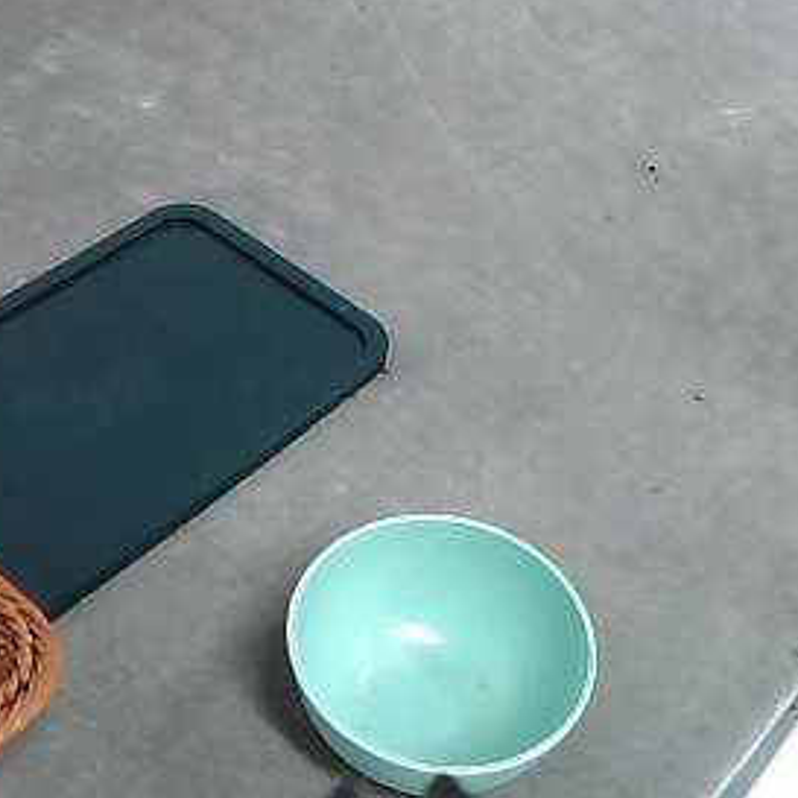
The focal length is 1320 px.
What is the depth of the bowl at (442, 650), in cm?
52.4
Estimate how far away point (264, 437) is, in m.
0.637
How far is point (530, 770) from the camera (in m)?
0.539
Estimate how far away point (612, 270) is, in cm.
75.6
